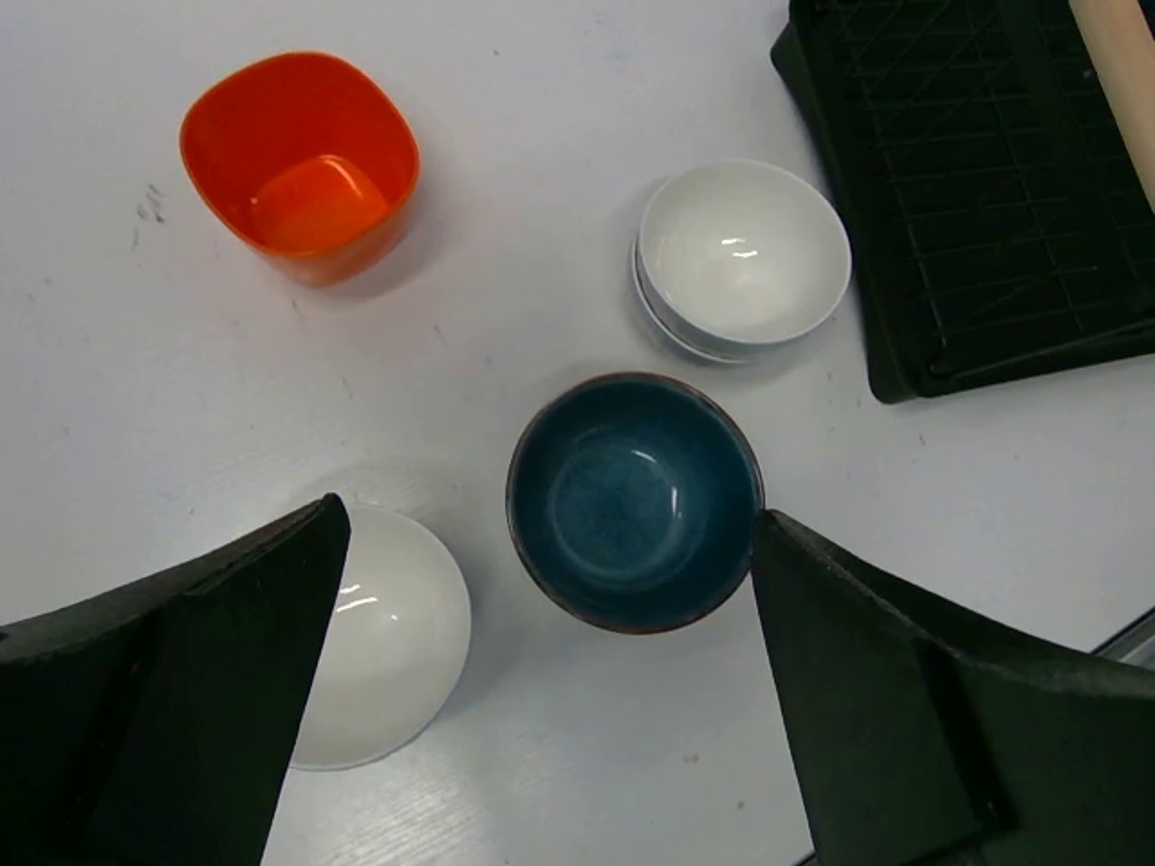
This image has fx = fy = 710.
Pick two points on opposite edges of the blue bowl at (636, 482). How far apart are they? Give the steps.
Actual size ≈ 13.6 cm
Edge pixels: (604, 626), (660, 378)
Size in pixels = √((660 - 604)² + (626 - 378)²) = 254 px
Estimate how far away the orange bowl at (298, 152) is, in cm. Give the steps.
Actual size ≈ 11.9 cm
Edge pixels: (235, 233), (379, 89)
Size in pixels = √((379 - 235)² + (233 - 89)²) = 204 px
Depth = focal length · actual size / size in pixels = 710 · 11.9 / 204 = 41.4 cm
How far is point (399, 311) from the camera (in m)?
0.438
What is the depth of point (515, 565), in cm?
42.1
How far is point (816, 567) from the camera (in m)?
0.109
